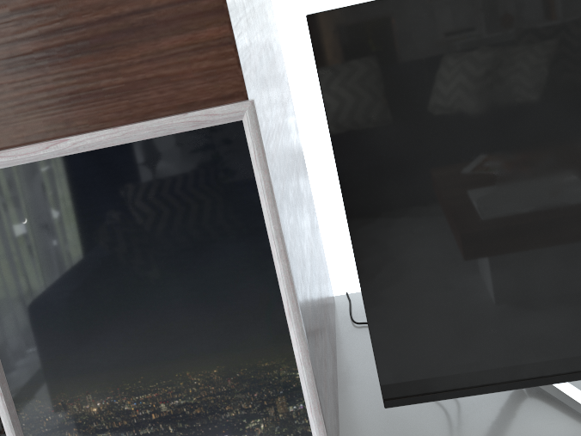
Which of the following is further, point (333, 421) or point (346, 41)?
point (333, 421)

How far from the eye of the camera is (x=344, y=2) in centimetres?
246

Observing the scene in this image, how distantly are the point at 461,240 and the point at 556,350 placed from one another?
261mm

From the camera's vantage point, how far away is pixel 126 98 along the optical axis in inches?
41.6

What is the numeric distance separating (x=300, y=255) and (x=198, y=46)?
0.47 metres

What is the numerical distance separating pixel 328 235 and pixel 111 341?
1.63 metres

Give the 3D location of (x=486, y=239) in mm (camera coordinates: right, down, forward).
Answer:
(322, 34, 1266)

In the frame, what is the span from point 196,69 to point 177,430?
22.2 inches

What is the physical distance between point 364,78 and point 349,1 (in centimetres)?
134

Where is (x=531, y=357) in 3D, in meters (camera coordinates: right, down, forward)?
(0.41, 0.24, 1.34)

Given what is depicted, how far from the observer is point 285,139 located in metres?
1.49

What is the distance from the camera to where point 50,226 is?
1.12m

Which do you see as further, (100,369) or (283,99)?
(283,99)

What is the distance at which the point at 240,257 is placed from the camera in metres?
1.11

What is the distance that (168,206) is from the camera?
1.10 m

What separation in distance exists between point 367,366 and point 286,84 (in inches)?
26.0

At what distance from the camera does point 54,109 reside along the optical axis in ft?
3.50

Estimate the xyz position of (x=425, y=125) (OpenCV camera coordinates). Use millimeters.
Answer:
(213, -146, 1206)

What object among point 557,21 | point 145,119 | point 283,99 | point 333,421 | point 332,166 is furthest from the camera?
point 332,166

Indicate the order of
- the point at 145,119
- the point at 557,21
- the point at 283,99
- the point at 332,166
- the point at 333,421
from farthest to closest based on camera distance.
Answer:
the point at 332,166 > the point at 283,99 > the point at 333,421 > the point at 557,21 > the point at 145,119

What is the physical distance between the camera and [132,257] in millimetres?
1121

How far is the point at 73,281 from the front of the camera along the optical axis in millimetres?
1138

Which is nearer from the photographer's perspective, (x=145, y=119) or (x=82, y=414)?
(x=145, y=119)
